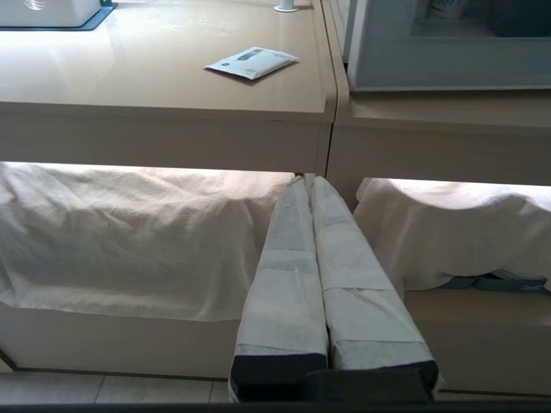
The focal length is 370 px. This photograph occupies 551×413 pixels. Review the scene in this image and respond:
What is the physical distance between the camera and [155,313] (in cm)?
84.1

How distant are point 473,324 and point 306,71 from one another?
67.3 cm

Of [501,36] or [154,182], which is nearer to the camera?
[501,36]

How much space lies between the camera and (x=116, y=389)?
1087mm

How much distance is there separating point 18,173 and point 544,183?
3.386ft

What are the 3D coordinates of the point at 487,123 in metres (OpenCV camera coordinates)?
(0.279, -0.109, 0.492)

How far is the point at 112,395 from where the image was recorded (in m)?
1.08

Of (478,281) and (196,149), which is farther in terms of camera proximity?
(478,281)

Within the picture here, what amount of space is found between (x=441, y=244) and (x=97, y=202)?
75.1cm

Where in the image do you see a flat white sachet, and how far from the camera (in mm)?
[252, 61], 605 mm

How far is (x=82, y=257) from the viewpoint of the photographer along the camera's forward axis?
0.84 metres

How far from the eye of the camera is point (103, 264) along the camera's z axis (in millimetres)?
845

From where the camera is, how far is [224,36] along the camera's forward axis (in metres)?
0.71

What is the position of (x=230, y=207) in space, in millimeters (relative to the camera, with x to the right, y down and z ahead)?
(-94, 2, 782)

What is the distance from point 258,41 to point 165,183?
0.37m

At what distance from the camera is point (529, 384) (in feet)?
3.34

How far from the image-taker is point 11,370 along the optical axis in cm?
107.0

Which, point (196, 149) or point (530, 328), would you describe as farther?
point (530, 328)
